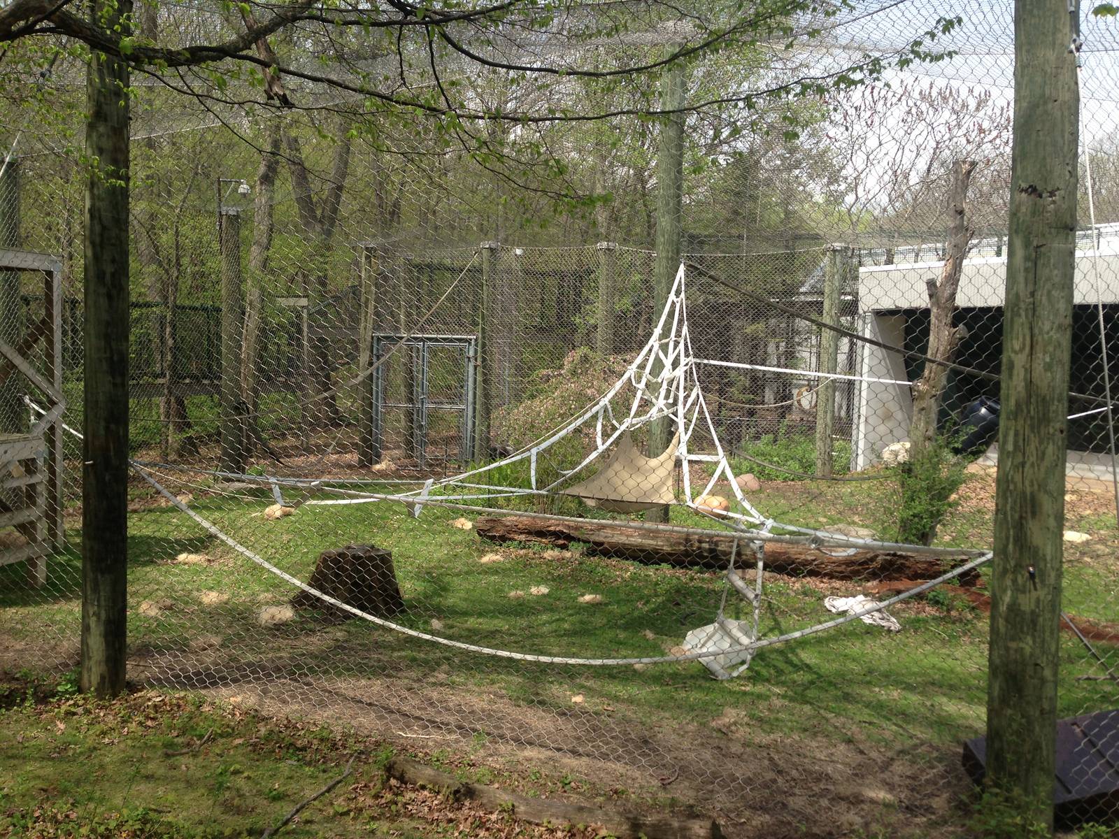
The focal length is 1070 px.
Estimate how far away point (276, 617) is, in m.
7.61
